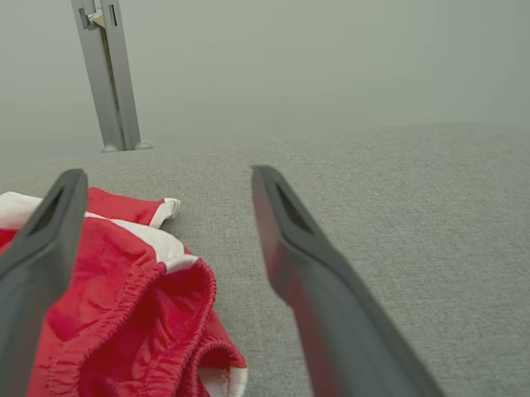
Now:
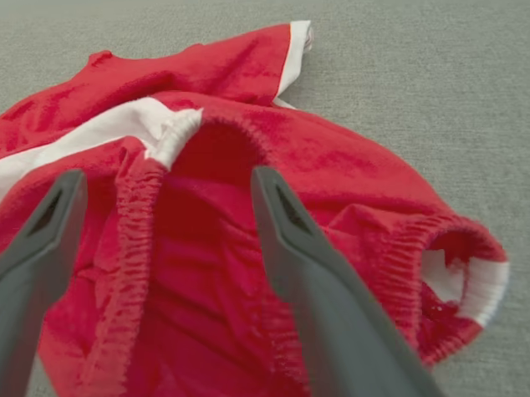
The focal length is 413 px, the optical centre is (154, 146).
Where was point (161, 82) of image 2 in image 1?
hidden
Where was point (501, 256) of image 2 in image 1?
[242, 363]
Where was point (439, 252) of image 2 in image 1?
[207, 365]
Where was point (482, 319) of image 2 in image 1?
out of view
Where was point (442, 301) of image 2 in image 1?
out of view
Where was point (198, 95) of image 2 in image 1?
hidden
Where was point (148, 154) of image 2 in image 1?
out of view
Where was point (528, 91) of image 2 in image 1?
hidden
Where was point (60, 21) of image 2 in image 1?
out of view
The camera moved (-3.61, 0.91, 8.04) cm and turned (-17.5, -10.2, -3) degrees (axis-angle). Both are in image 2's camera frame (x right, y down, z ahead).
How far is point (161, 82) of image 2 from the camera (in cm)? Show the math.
In image 1: hidden, so can't triangulate
Estimated depth: about 21.3 cm
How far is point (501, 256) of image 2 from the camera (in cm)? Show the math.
In image 1: (242, 363)
Lens distortion: too large to triangulate
Estimated depth: about 12.4 cm
